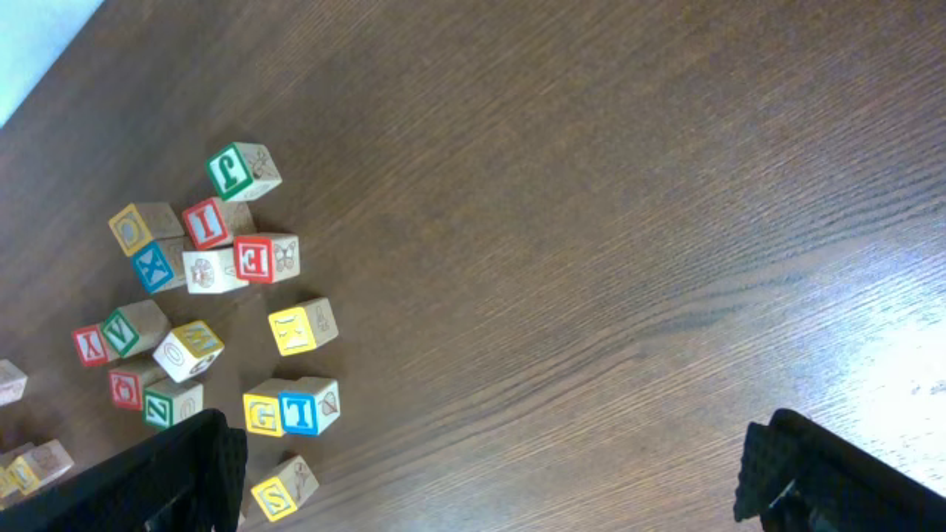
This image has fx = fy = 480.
For a narrow frame that holds only half the photo, right or left, which half should go in so the green-faced cube seen at column 241, row 169 is included?
left
Once the photo is flipped left to right, which side of the frame holds the green-faced cube seen at column 241, row 169, left or right?
right
